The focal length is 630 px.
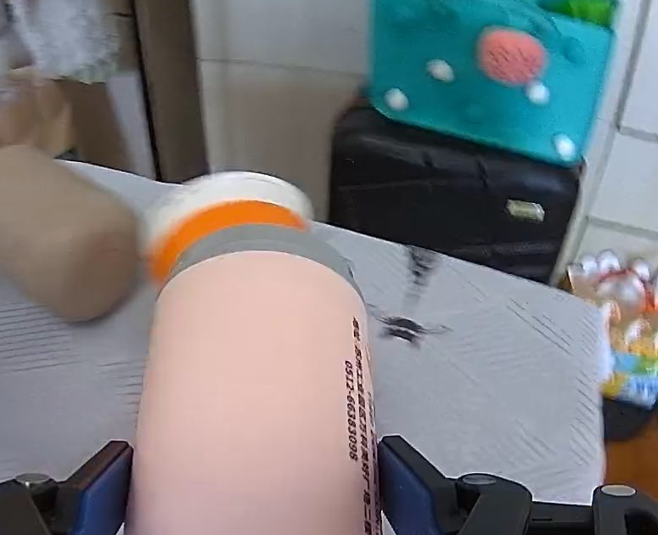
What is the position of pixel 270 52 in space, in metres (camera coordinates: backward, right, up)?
(-0.997, -0.090, 0.355)

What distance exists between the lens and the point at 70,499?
0.096 meters

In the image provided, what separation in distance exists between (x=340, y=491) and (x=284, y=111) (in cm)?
100.1

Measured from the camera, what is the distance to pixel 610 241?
108.0 centimetres

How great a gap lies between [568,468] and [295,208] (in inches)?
7.63

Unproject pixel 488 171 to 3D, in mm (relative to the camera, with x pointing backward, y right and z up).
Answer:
(-803, 209, 125)

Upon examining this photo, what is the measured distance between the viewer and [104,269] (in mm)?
322

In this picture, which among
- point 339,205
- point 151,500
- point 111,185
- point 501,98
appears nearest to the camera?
point 151,500

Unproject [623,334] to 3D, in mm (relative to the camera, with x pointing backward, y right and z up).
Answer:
(-1022, 520, -108)

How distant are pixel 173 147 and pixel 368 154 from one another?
0.639m

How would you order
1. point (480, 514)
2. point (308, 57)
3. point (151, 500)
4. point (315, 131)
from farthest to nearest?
point (315, 131), point (308, 57), point (151, 500), point (480, 514)

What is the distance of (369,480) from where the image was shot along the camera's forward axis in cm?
12.5

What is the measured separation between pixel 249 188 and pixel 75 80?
943 millimetres

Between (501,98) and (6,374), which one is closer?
(6,374)

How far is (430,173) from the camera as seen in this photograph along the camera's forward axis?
0.824m

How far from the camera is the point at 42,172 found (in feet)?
1.069

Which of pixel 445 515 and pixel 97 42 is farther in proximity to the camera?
pixel 97 42

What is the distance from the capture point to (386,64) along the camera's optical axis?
77.7cm

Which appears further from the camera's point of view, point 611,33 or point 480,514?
point 611,33

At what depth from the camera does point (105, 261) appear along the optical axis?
32.0 cm

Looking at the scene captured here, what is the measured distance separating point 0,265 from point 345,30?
2.458 feet

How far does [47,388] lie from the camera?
12.03 inches
